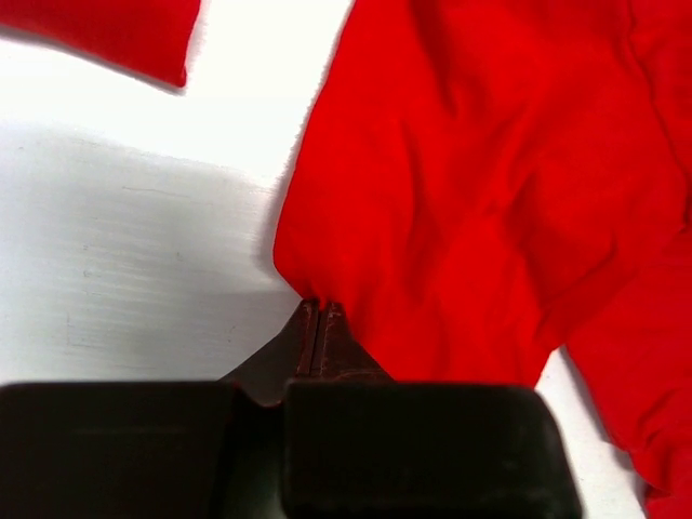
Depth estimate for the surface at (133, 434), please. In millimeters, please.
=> 33mm
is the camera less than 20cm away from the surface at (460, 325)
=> Yes
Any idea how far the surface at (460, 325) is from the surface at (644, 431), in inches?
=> 5.5in
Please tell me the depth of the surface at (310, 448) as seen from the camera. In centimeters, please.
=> 3.3cm
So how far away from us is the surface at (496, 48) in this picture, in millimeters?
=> 158mm
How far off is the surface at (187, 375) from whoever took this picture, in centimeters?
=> 16.1cm
